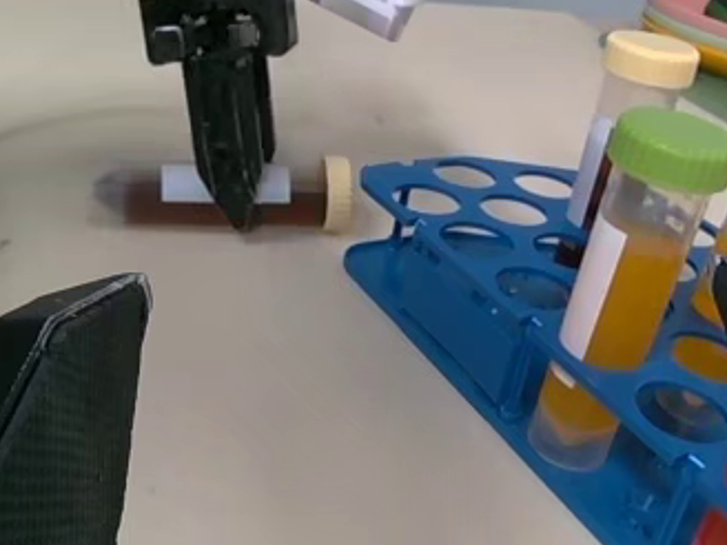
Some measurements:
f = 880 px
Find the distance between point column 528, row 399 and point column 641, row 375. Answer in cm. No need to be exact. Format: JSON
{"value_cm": 5}

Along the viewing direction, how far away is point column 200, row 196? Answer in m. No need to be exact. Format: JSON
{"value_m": 0.37}

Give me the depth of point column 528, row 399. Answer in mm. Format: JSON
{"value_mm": 297}

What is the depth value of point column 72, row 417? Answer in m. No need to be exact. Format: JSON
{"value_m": 0.08}

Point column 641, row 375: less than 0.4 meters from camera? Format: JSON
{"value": true}

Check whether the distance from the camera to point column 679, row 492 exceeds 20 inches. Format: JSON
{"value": false}

